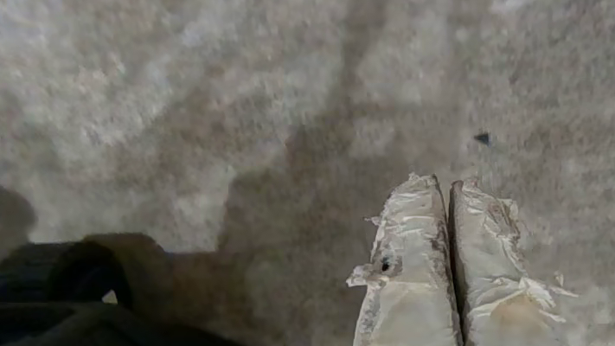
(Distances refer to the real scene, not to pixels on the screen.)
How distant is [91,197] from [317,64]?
25.7 centimetres

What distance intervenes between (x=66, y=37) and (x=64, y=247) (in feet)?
0.619

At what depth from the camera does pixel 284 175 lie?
0.528 metres

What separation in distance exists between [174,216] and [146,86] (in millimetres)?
123

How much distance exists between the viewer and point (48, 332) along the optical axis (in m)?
0.341

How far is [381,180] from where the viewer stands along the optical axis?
50.8 cm

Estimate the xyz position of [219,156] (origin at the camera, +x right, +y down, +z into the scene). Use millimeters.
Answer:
(-79, -13, 539)

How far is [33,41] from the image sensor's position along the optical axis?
1.826 ft

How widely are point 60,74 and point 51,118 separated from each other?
0.137ft

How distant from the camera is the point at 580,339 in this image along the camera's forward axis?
49.2 centimetres

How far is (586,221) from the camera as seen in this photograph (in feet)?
1.551

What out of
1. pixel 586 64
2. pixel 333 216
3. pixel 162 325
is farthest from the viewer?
pixel 162 325

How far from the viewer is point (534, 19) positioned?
1.497 feet

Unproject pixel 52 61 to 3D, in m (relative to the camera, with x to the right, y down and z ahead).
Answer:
(-0.227, -0.098, 0.556)

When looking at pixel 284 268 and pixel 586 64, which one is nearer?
pixel 586 64

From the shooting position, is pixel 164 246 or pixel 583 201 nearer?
pixel 583 201

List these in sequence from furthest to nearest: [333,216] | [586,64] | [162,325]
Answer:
[162,325] → [333,216] → [586,64]

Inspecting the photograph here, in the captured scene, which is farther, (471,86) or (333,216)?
(333,216)

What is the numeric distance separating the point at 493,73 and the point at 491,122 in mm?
42

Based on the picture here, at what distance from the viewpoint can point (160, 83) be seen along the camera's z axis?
53.8 cm

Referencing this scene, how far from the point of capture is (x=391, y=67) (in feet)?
1.607

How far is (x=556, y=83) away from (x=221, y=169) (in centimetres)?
31.3

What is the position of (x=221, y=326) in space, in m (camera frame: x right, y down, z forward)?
(-0.087, 0.157, 0.571)
